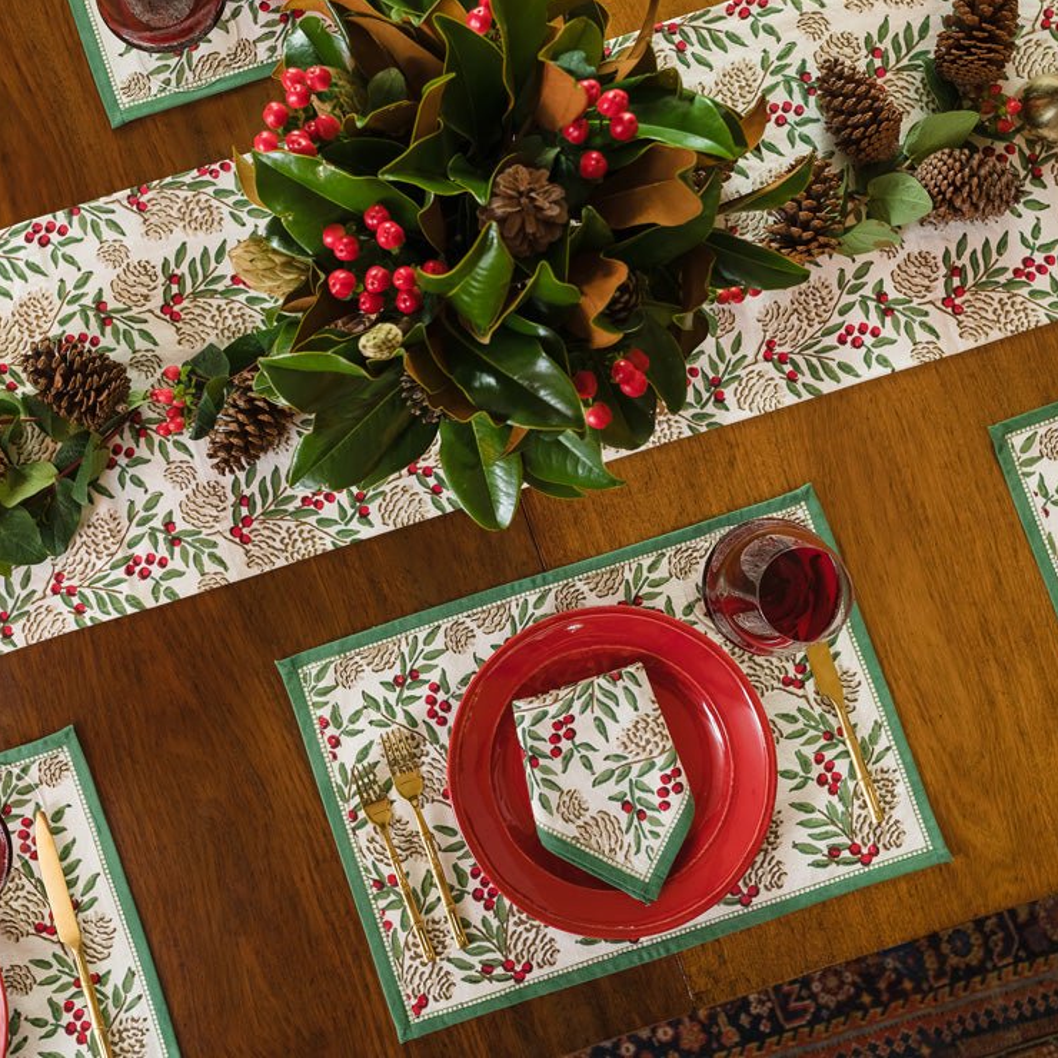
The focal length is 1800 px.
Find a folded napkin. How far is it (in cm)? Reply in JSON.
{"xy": [605, 778], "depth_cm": 148.2}
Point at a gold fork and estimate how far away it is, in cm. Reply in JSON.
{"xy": [412, 791], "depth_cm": 150.9}
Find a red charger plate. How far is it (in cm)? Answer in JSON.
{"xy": [699, 741], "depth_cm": 151.4}
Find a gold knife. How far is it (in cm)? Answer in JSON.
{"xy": [845, 721], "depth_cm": 150.9}
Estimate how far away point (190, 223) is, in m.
1.548
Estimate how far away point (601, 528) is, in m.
1.541
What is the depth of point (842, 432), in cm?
154.0
